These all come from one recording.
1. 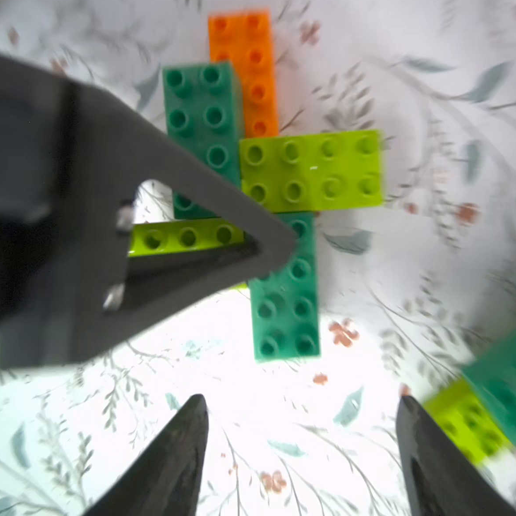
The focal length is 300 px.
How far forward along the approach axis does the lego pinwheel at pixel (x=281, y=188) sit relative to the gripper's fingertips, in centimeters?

6.6 centimetres

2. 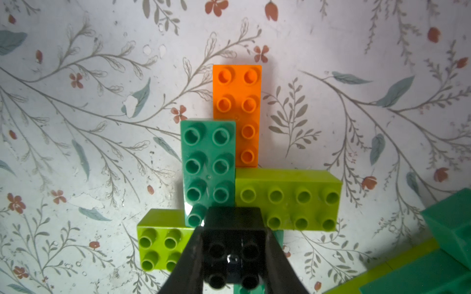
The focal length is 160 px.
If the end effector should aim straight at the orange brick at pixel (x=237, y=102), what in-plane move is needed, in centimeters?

0.1 centimetres to the right and 6.3 centimetres up

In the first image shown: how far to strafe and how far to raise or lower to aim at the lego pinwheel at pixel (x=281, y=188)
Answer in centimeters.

1.1 centimetres to the left and 5.0 centimetres up

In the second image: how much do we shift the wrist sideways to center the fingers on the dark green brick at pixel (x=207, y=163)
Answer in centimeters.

1.6 centimetres to the left

